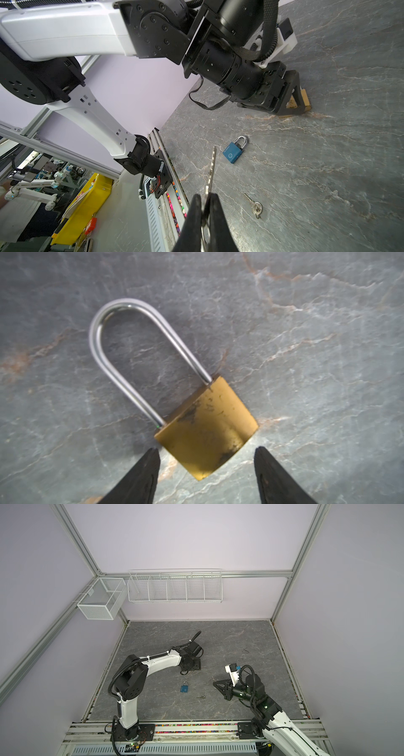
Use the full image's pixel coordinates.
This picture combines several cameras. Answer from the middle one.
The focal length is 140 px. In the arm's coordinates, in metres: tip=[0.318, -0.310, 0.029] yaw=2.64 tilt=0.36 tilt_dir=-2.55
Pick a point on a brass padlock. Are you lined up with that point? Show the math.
Brass padlock: pixel (207, 427)
Where the gripper would land: (203, 457)
Offset right in the picture ≈ 0.003 m
Offset up in the picture ≈ 0.022 m
Picture right, in the arm's axes = (cos(yaw), sin(yaw)) = (cos(2.64), sin(2.64)) = (-0.877, 0.481)
Picture up, in the arm's axes = (-sin(yaw), cos(yaw)) = (-0.481, -0.877)
Move = offset right × picture right + offset up × picture up = 0.003 × (-0.877, 0.481) + 0.022 × (-0.481, -0.877) = (-0.013, -0.018) m
New position = tip + move = (0.318, -0.310) + (-0.013, -0.018) = (0.305, -0.328) m
Length of the move = √((-0.013)² + (-0.018)²) = 0.022 m
Lined up (within 0.02 m)? 0.022 ≥ 0.02, so no
